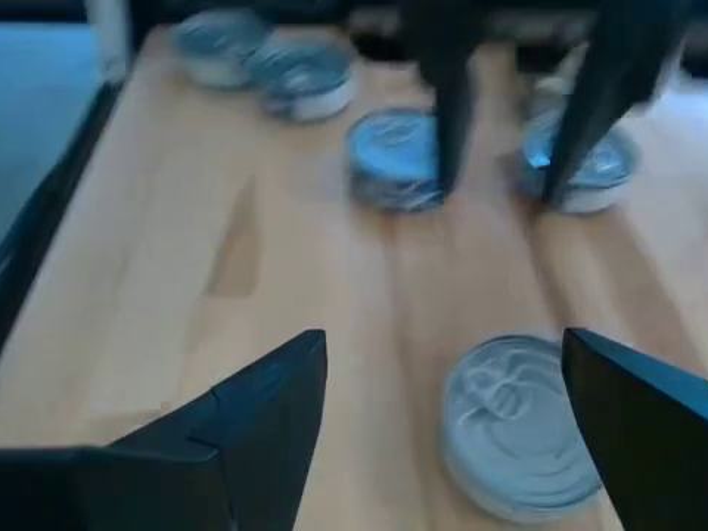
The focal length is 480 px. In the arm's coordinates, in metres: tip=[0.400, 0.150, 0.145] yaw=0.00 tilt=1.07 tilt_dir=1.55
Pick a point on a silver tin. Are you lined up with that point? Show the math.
Silver tin: pixel (391, 137)
Where the gripper would land, going straight down: (416, 516)
Error right in the image ≈ -0.018 m
Error up in the image ≈ 0.241 m
Image right, in the arm's axes = (cos(yaw), sin(yaw)) = (cos(0.00), sin(0.00)) = (1.000, 0.000)
Image up, in the arm's axes = (-sin(yaw), cos(yaw)) = (0.000, 1.000)
Move = error right · image right + error up · image up = -0.018 · (1.000, 0.000) + 0.241 · (0.000, 1.000) = (-0.018, 0.241) m
Target = tip + move = (0.400, 0.150) + (-0.018, 0.241) = (0.382, 0.391) m
Distance to move = √((-0.018)² + 0.241²) = 0.242 m
Lined up (within 0.02 m)? 0.242 ≥ 0.02, so no
